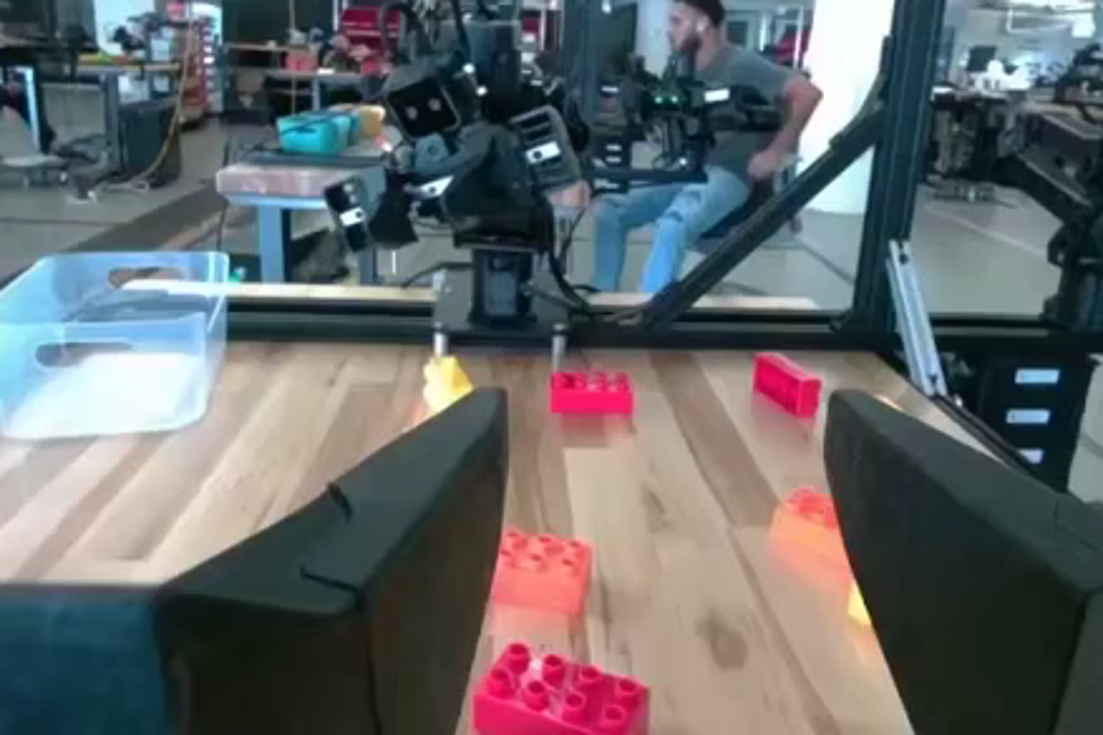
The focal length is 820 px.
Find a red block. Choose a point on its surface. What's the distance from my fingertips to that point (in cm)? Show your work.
Where the fingertips would meet: pixel (683, 432), depth: about 11.0 cm
Red block: pixel (542, 562), depth: about 40.3 cm
Forward = object depth - fingertip depth = 40.3 - 11.0 = 29.3 cm
Right of the fingertips: about -4.2 cm
Down from the fingertips: about 11.6 cm
Straight-line distance = sqrt(forward^2 + right^2 + down^2) = sqrt(29.3^2 + (-4.2)^2 + 11.6^2) = 31.8 cm
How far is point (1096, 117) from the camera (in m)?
0.835
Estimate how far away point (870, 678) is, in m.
0.371
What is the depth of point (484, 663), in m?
0.364
